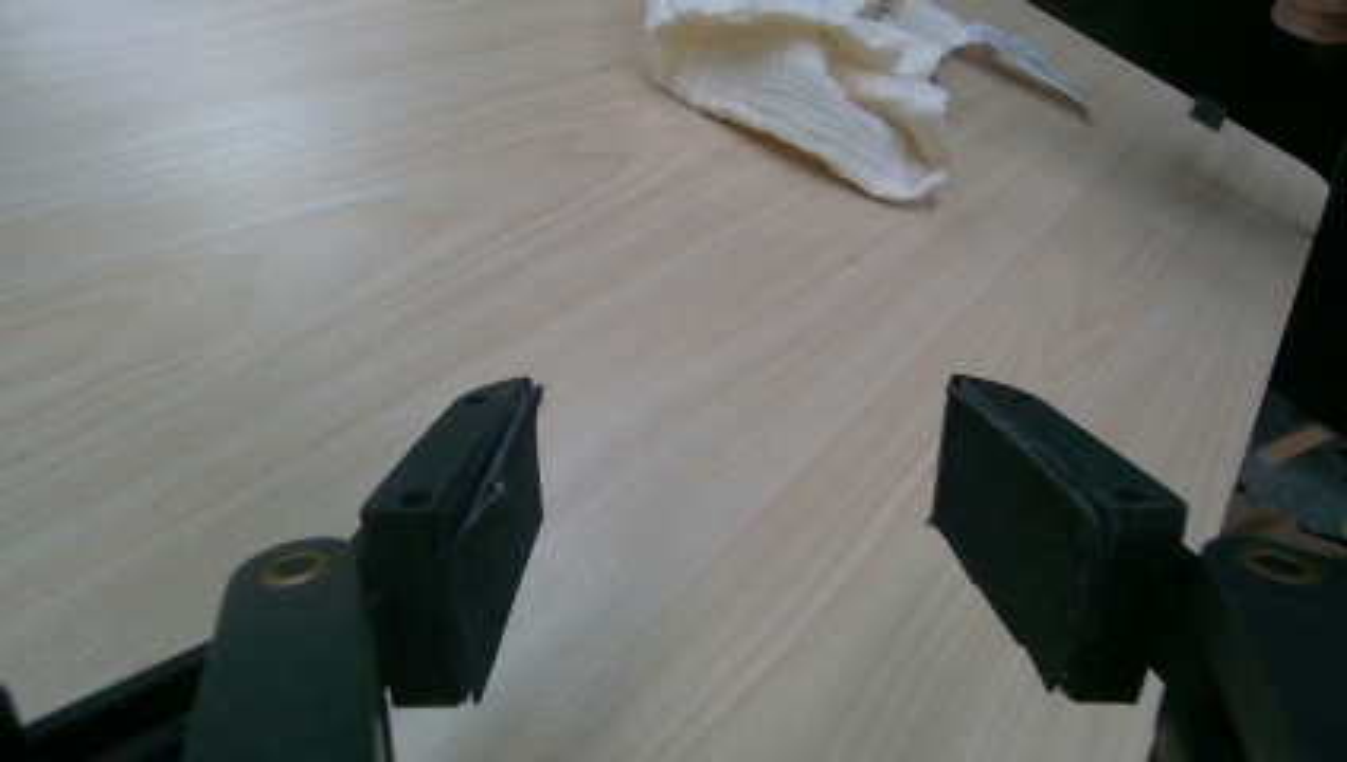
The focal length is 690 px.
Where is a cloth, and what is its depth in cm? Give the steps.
Location: (811, 71)
Opposite edges: (687, 101), (945, 101)
Size in pixels = 945 - 687 = 258 px
Physical size: about 10.8 cm
Depth = focal length * physical size / size in pixels = 690 * 10.8 / 258 = 28.9 cm
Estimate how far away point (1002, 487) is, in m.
0.09
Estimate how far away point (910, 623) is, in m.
0.18
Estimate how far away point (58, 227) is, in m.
0.18
